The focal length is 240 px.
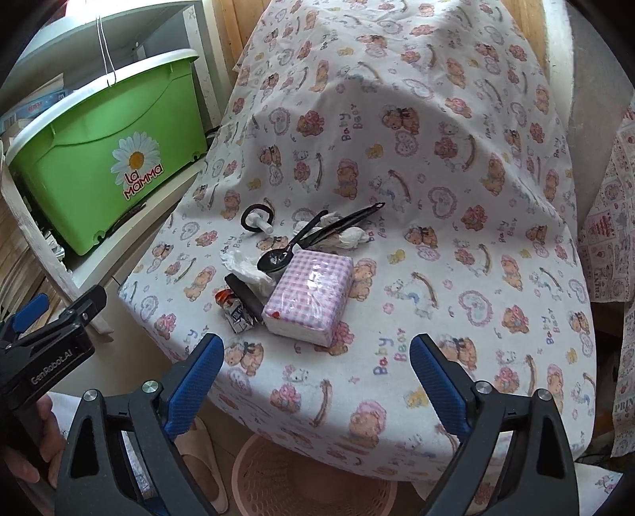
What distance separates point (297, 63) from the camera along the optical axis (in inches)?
9.35

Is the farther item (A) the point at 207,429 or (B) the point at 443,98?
(A) the point at 207,429

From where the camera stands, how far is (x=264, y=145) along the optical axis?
0.280 metres

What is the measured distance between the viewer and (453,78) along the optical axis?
0.582ft

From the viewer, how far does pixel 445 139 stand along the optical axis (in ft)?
0.620

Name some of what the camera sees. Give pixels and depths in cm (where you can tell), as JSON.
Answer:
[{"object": "pink checked tissue pack", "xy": [310, 298], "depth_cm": 17.5}, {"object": "cloth-covered counter", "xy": [457, 254], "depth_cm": 21.9}, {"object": "pink basket", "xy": [314, 484]}, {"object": "small torn wrapper", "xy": [234, 314], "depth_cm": 19.3}, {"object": "black spoon", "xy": [282, 254], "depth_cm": 22.2}, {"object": "green box", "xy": [107, 159]}]

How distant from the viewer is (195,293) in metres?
0.231

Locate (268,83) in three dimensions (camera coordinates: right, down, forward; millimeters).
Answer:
(-69, -260, 269)

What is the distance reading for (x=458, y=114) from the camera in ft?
0.567

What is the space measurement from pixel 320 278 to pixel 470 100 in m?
0.249

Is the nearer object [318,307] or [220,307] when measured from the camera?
[318,307]

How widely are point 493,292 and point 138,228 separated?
510 mm

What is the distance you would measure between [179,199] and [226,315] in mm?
340

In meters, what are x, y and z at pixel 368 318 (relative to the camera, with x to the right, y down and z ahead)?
(0.041, 0.040, 0.188)

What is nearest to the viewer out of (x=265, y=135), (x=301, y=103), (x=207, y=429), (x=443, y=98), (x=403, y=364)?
(x=403, y=364)

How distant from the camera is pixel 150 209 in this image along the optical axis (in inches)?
14.00

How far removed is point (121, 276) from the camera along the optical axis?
0.326 metres

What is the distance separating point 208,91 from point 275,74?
33.4 centimetres
